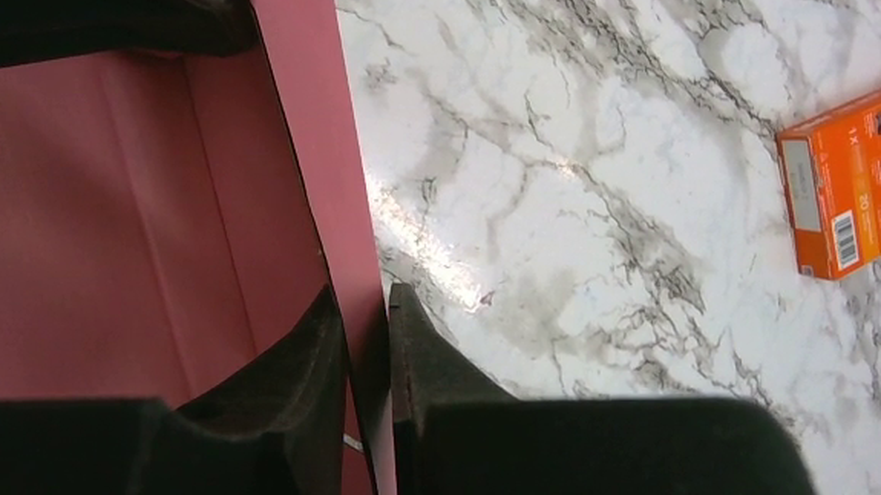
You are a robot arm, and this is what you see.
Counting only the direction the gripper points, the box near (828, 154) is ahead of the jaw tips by 18.1 cm.
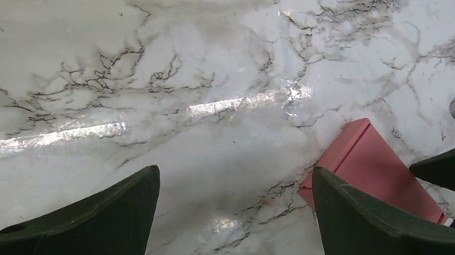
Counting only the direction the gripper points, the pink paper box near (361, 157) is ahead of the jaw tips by 6.5 cm.
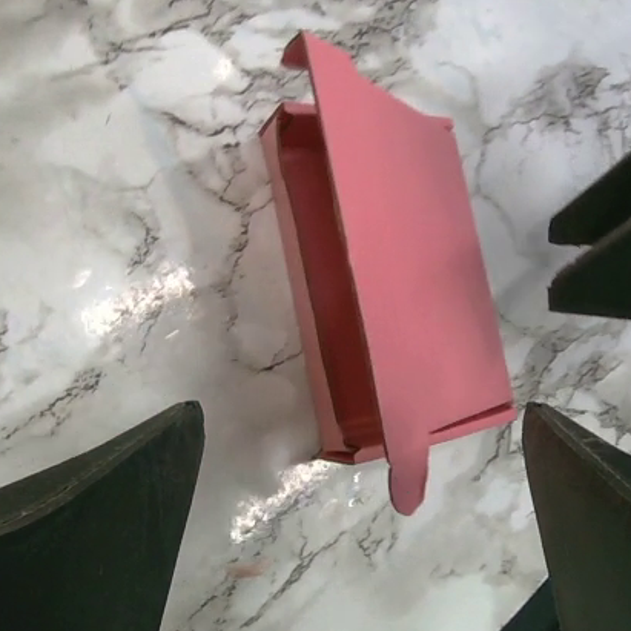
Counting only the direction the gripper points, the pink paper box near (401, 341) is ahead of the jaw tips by 3.3 cm.
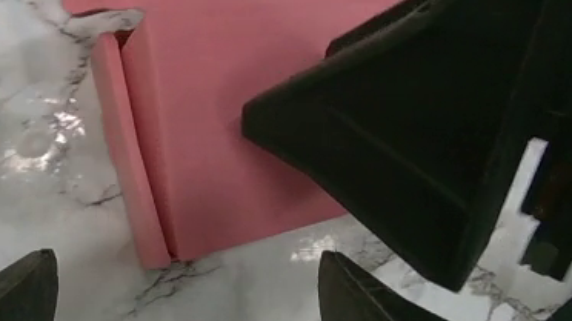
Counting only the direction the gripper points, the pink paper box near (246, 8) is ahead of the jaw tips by 9.5 cm.
